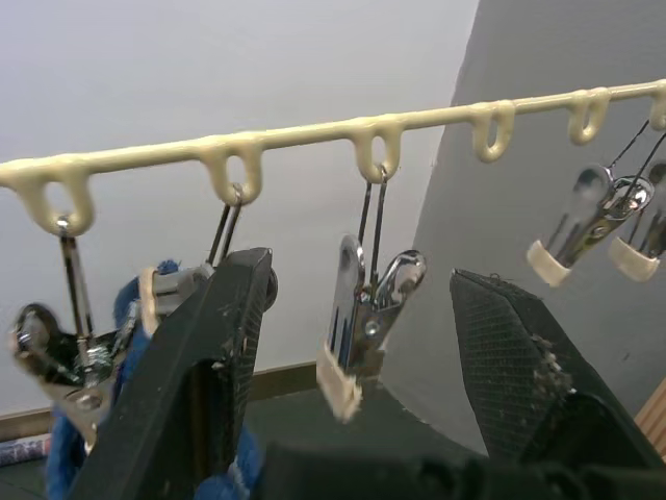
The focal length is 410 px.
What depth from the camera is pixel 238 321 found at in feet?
0.231

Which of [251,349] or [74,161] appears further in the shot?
[74,161]

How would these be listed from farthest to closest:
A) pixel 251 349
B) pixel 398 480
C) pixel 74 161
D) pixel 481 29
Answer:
pixel 481 29
pixel 74 161
pixel 251 349
pixel 398 480

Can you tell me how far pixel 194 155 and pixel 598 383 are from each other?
0.122 m

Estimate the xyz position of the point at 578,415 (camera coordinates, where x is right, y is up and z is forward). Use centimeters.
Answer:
(3.8, -2.6, 6.3)

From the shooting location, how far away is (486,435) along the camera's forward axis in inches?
3.21

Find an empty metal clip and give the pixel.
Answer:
[360,329]

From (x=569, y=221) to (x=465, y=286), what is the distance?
15.1cm

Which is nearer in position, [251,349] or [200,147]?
[251,349]

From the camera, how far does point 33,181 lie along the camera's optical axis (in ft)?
0.386

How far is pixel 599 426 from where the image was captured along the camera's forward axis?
0.062m

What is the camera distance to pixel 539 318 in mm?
76

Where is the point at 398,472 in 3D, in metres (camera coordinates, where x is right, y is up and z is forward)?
(0.008, -0.028, 0.051)

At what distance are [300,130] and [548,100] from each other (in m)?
0.103

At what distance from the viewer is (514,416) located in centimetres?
7.3

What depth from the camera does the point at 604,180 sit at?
19.5 centimetres

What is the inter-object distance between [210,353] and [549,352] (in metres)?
0.056

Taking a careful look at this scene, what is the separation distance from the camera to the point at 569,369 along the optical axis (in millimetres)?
65
